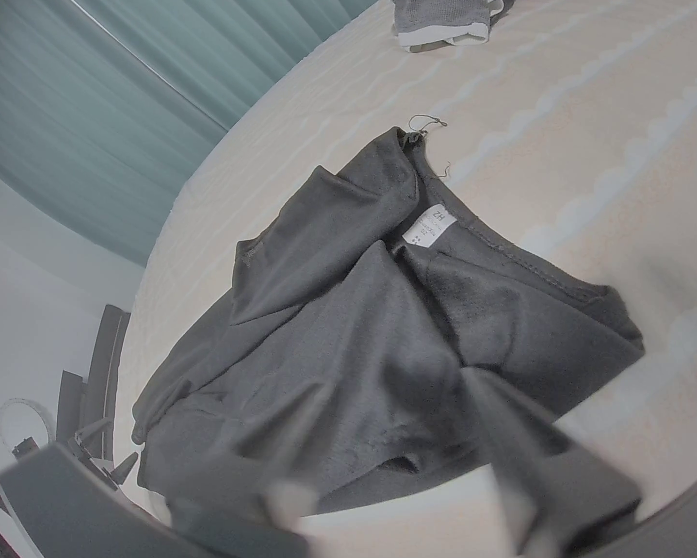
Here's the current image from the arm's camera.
Distance from the spot at pixel <232, 88> to the spot at pixel <625, 292> in centimeters?

174.9

I'd like to know which is nearer the camera: the spot at pixel <472, 183> or the spot at pixel <504, 337>.

spot at pixel <504, 337>

What's the z-distance of the spot at pixel <224, 265> from the camera in centimeters?

33.8

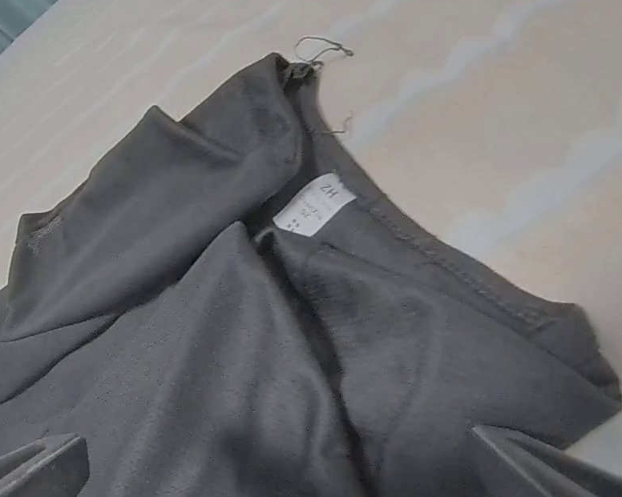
Distance from the spot at pixel <607, 204> to the spot at pixel <349, 236> in centimeters?

8.9

I'd like to know which is nearer the camera: the spot at pixel <506, 95> or the spot at pixel <336, 359>.

spot at pixel <336, 359>

What's the z-distance of the spot at pixel <349, 236> from the camera in centimeters?

15.4

